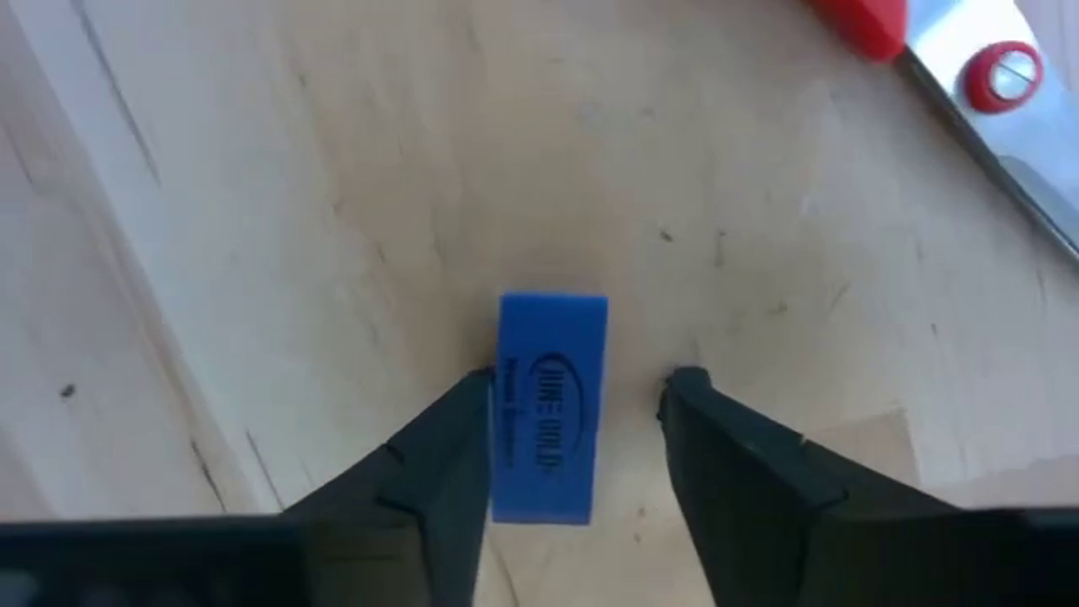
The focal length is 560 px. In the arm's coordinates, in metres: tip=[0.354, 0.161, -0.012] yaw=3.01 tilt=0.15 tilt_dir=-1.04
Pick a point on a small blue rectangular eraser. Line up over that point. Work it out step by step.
Small blue rectangular eraser: at (552, 407)
Going straight down, the gripper lands at: (591, 398)
Offset right in the picture ≈ -0.007 m
Offset up in the picture ≈ 0.005 m
Picture right, in the arm's axes = (cos(yaw), sin(yaw)) = (cos(3.01), sin(3.01)) = (-0.991, 0.131)
Picture up, in the arm's axes = (-sin(yaw), cos(yaw)) = (-0.131, -0.991)
Move = offset right × picture right + offset up × picture up = -0.007 × (-0.991, 0.131) + 0.005 × (-0.131, -0.991) = (0.006, -0.006) m
Goal = tip + move = (0.354, 0.161) + (0.006, -0.006) = (0.360, 0.155) m
Length of the move = √(0.006² + (-0.006)²) = 0.008 m
Lined up to begin with (within 0.02 m)? 0.008 < 0.02, so yes
